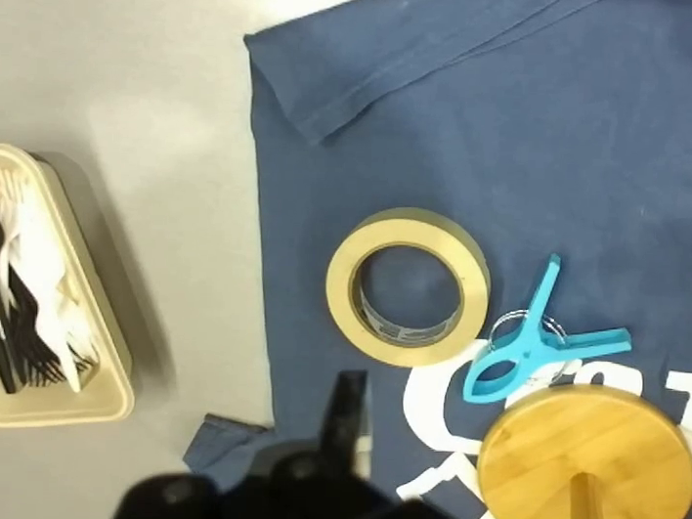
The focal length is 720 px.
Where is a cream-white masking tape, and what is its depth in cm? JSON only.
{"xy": [342, 286], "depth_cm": 50.4}
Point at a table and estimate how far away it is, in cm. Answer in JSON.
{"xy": [184, 75], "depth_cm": 47.0}
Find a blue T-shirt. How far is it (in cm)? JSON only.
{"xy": [672, 164], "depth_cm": 44.7}
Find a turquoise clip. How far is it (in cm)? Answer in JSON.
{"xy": [529, 346], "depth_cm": 49.3}
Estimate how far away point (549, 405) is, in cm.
52.7
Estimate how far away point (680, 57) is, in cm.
41.9
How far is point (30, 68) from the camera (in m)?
0.49
